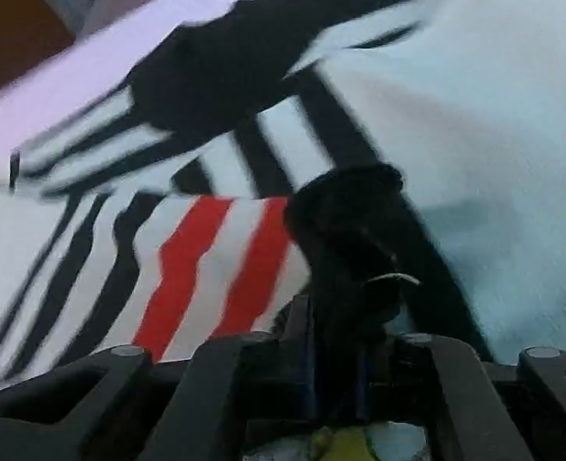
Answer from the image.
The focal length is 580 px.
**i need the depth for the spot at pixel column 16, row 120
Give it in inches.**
Roughly 18.4 inches

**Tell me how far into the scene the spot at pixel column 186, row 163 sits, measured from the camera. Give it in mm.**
Roughly 278 millimeters

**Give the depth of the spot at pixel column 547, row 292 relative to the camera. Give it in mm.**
Roughly 150 millimeters

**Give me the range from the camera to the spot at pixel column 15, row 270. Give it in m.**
Roughly 0.316 meters

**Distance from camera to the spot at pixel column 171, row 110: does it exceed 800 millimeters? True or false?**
False

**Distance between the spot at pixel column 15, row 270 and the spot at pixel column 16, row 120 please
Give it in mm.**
Roughly 208 millimeters

